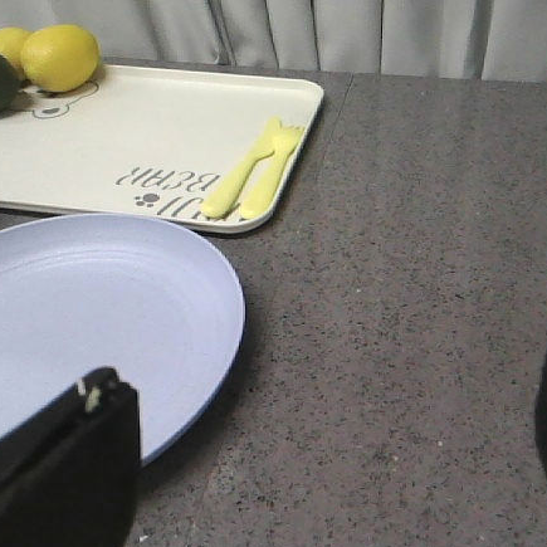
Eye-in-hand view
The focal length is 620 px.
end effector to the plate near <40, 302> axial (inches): 10.6
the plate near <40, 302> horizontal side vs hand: left
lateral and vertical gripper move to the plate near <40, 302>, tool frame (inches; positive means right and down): [-7.5, 4.5]
